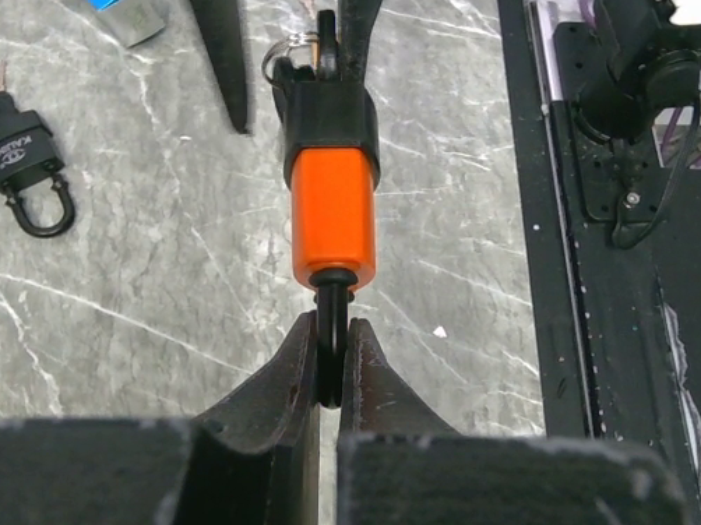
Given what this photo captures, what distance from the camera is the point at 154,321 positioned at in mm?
408

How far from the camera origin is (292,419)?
0.08 m

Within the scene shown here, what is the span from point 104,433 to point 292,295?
0.38 m

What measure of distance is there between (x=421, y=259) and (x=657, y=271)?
18.6cm

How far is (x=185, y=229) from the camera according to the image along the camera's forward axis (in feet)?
1.42

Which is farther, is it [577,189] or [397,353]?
[577,189]

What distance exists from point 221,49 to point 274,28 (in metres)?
0.40

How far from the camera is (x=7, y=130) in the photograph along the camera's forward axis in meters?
0.43

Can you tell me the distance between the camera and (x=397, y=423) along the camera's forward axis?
0.256 feet

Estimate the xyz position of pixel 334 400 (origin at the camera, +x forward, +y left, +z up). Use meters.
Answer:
(0.089, 0.003, -0.022)

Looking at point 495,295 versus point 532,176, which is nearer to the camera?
point 495,295

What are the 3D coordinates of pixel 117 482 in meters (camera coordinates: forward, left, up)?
(0.032, 0.014, -0.013)

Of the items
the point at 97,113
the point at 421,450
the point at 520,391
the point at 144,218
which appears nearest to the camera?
the point at 421,450

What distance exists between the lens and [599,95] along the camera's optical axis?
427 millimetres

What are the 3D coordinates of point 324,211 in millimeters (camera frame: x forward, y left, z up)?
(118, 5, 11)

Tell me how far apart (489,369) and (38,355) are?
329 millimetres

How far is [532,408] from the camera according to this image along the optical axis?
389 millimetres

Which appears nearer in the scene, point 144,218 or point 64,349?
point 64,349

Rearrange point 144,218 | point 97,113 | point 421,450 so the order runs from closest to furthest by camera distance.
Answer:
point 421,450 < point 144,218 < point 97,113

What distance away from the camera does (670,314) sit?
0.41 m

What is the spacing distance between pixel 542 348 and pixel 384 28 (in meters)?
0.32

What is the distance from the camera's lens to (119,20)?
1.520 feet

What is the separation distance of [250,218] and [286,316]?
8.6 centimetres
